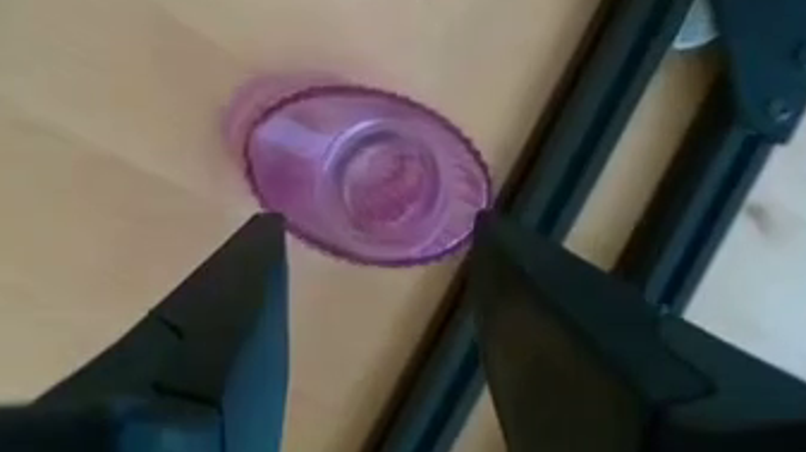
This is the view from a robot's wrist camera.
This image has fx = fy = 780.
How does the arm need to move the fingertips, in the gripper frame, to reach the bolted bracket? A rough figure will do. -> 15cm to the right, then 0cm up, then 16cm forward
